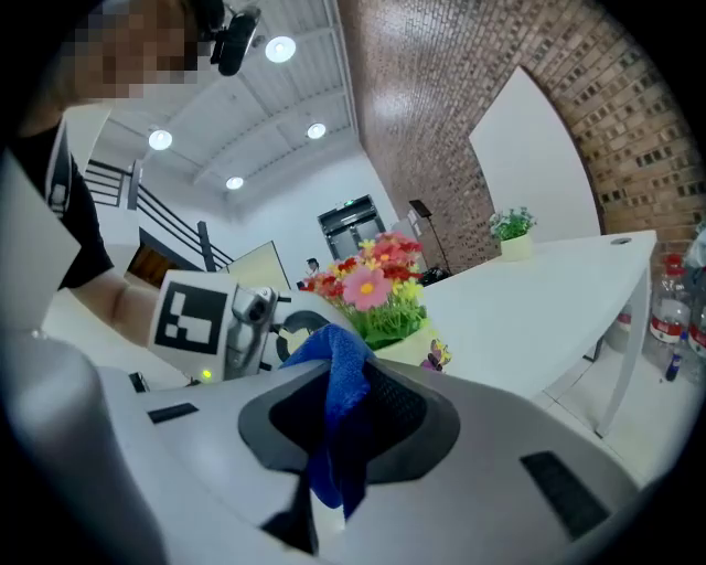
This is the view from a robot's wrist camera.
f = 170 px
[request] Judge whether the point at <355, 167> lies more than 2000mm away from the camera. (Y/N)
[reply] Y
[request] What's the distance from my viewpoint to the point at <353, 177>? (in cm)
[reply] Approximately 499.7cm.
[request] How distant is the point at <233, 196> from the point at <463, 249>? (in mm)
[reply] 7438mm
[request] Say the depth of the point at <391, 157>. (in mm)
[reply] 3256mm or so.
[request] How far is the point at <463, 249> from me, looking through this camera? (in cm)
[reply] Roughly 224.7cm.
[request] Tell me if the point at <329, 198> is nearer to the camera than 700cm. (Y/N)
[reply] Y
